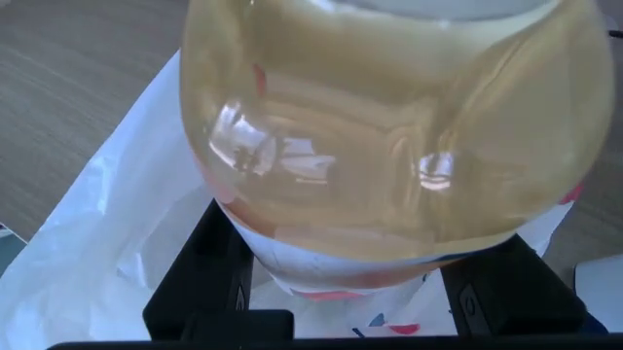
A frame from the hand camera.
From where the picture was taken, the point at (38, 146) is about 297 millimeters away.
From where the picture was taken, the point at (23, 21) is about 399 millimeters away.
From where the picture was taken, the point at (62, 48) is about 366 millimeters away.
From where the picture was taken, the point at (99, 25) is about 381 millimeters away.
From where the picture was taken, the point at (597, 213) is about 212 millimeters away.
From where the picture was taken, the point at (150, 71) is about 331 millimeters away.
